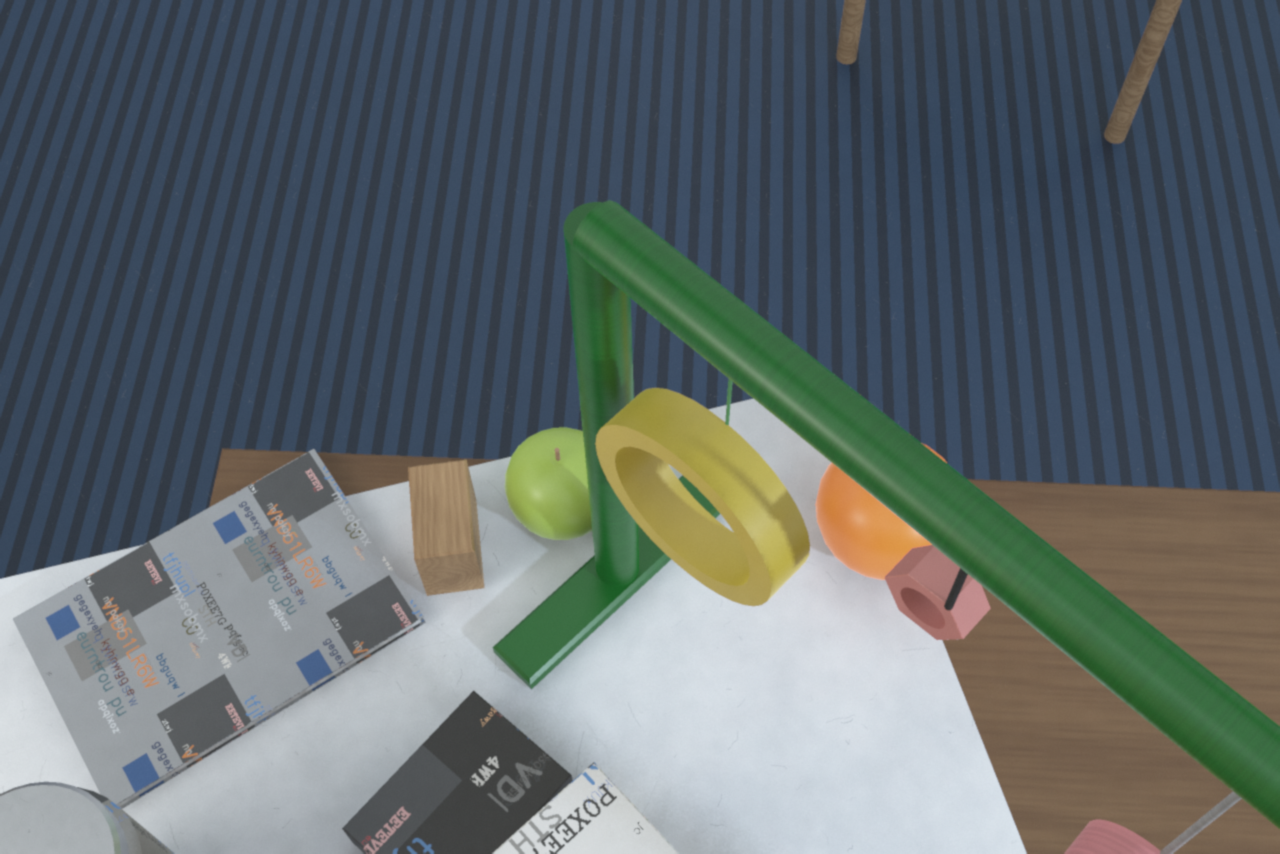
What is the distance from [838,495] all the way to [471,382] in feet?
3.49

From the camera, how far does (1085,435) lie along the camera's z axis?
173.9 cm

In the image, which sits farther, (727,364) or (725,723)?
(725,723)

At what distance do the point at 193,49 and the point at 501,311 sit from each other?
0.64 meters

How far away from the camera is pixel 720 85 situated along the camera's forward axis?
202.0 centimetres

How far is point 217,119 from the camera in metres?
2.00

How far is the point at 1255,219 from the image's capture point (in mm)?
1894

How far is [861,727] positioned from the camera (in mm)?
773

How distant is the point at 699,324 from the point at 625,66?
1600 millimetres

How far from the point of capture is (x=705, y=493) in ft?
1.86

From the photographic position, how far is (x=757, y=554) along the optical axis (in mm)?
570

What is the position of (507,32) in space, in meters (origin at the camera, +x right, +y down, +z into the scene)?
(-0.188, -0.560, 2.075)

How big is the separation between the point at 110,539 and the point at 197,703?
988mm

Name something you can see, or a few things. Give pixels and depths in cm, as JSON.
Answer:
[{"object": "block", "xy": [445, 527], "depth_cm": 77.7}]

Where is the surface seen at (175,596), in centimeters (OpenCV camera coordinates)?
(-25.6, 9.3, 80.5)

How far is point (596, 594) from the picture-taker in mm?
799

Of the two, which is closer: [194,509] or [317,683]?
[317,683]

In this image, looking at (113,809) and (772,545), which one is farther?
(113,809)
